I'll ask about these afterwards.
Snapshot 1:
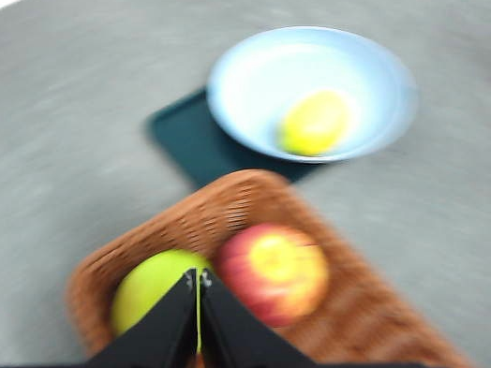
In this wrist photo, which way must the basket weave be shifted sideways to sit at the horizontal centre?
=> left
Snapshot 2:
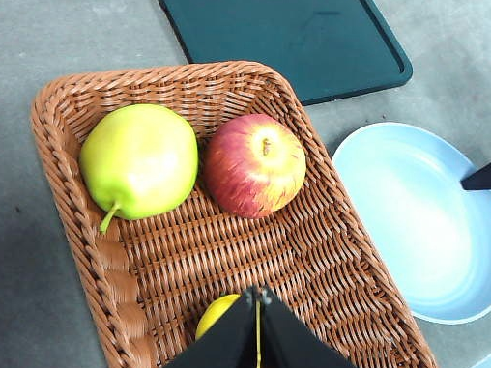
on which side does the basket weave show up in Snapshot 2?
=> left
